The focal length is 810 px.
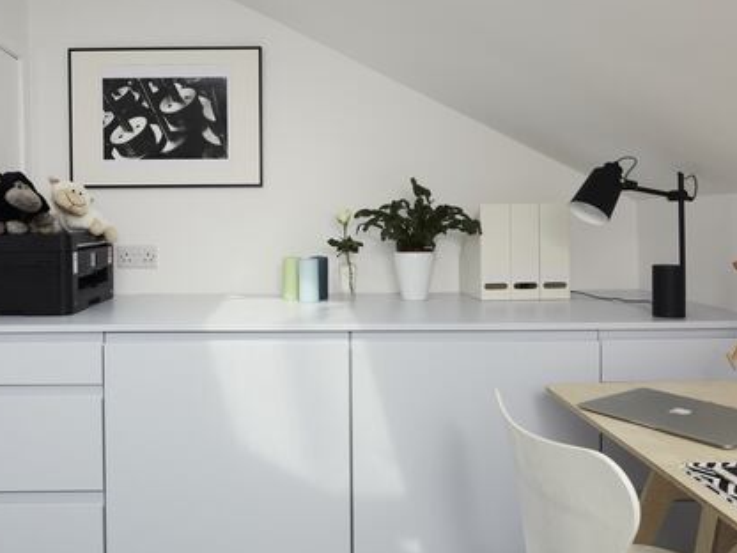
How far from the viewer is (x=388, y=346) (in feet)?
7.41

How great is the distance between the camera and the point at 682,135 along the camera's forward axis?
2298mm

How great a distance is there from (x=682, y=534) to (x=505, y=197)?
129 centimetres

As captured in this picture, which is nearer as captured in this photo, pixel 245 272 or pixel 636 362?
pixel 636 362

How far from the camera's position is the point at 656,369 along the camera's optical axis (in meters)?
2.34

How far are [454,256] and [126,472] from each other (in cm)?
149

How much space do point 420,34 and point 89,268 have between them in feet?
4.10

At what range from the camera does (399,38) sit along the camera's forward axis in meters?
2.59

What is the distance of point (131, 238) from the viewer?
2.96m

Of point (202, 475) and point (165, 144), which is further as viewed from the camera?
point (165, 144)

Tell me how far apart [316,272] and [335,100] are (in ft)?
2.28

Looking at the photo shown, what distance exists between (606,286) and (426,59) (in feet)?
3.71

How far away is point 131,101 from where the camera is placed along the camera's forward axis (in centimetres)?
292

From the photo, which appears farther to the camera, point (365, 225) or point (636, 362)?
point (365, 225)

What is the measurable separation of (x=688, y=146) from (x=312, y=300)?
4.03 ft

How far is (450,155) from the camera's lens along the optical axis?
307 cm

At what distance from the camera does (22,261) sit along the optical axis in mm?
2275

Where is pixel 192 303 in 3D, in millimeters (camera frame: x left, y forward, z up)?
(594, 2686, -92)

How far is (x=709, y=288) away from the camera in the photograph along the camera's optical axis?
2.75 meters

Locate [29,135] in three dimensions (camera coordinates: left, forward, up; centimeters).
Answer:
(125, 288, 52)

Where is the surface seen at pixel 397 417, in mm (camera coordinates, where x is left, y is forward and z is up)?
(-76, 2264, -389)
